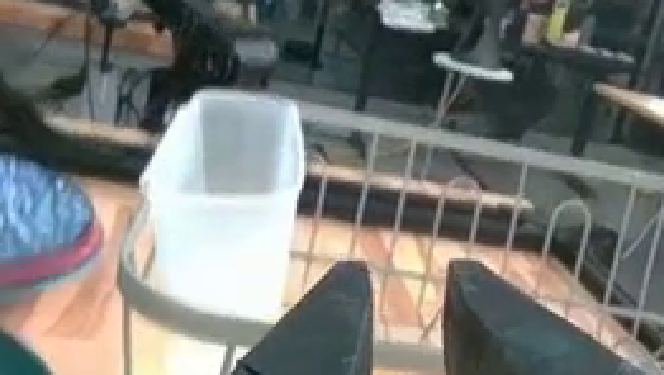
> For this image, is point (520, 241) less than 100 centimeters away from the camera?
yes
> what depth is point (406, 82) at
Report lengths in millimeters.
4408 millimeters.
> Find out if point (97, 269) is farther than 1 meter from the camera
no
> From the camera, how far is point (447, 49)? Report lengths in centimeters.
429.7 centimeters or so.
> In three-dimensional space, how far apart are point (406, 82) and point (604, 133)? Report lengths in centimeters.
About 110.8 centimeters, straight-line.
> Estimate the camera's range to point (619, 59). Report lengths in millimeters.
It's about 4360 millimeters away.
